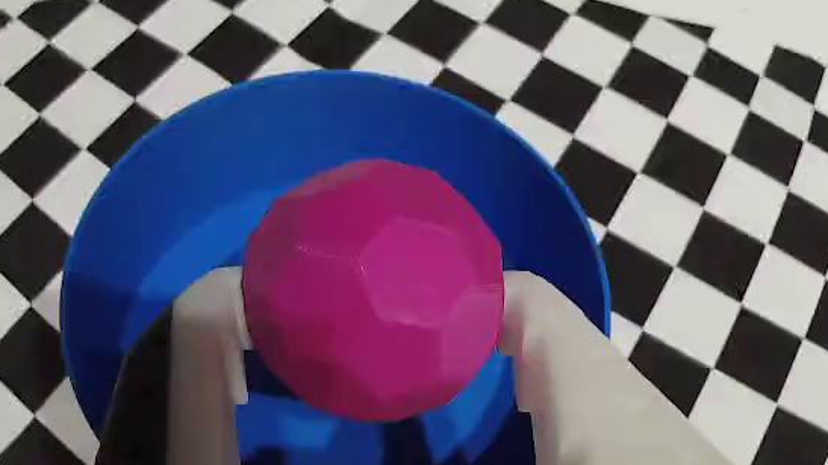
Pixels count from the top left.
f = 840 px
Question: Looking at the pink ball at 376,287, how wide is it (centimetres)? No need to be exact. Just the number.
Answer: 4

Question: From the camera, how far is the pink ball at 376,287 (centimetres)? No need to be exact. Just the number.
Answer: 10

